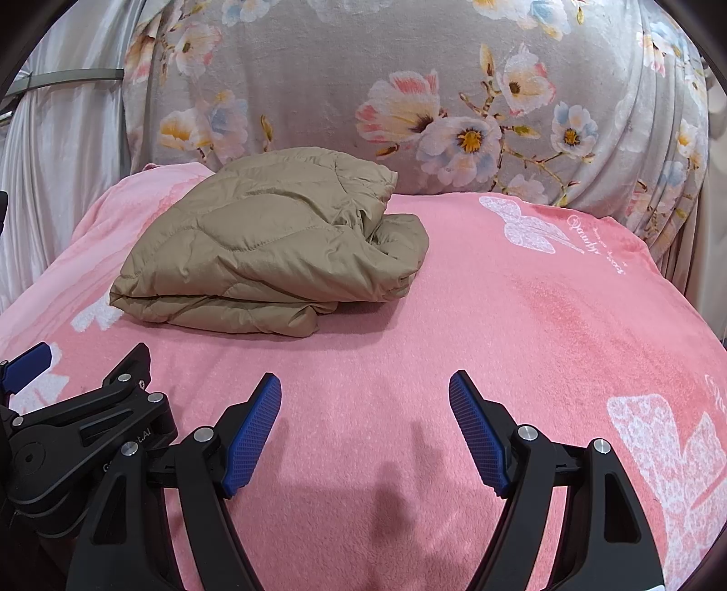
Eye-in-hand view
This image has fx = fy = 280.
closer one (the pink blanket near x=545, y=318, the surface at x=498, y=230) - the pink blanket near x=545, y=318
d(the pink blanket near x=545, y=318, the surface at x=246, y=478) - 293 millimetres
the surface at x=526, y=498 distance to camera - 47 millimetres
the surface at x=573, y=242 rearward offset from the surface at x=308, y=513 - 397 millimetres
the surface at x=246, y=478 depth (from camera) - 69 millimetres
